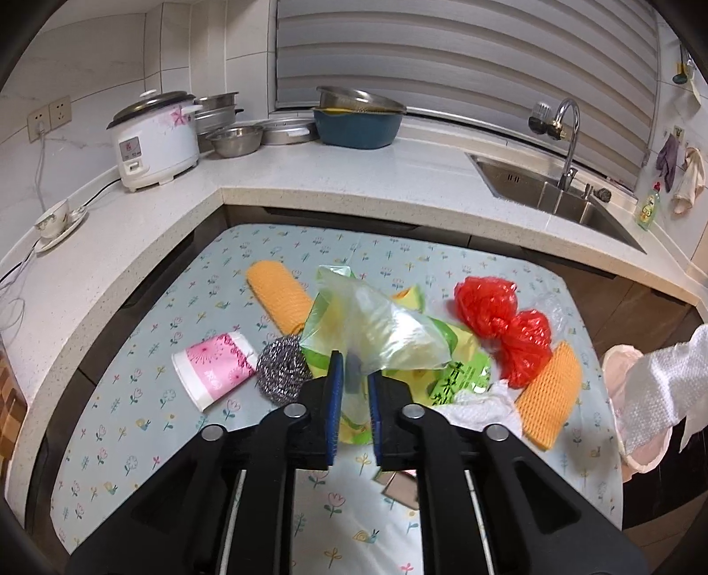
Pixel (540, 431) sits 20.4cm from the camera.
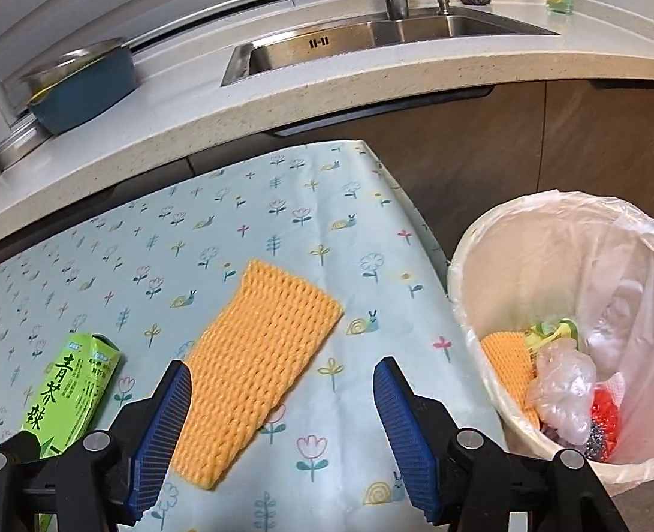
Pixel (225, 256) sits 29.2cm from the camera.
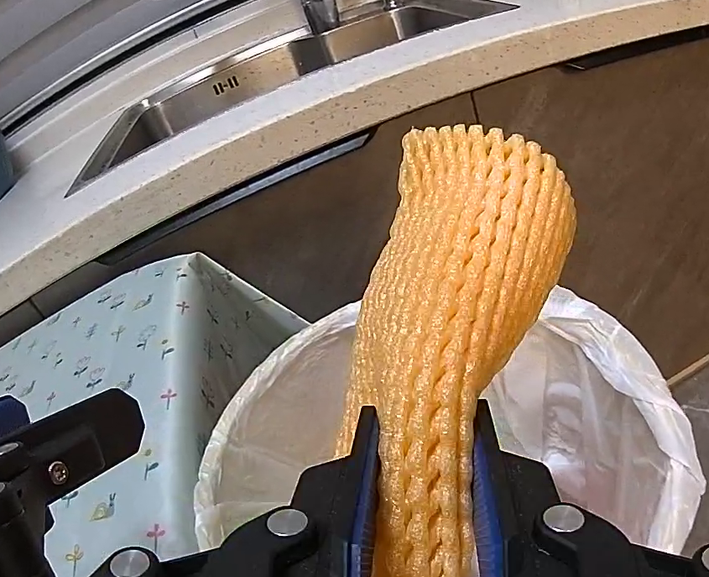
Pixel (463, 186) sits 12.9cm from the camera.
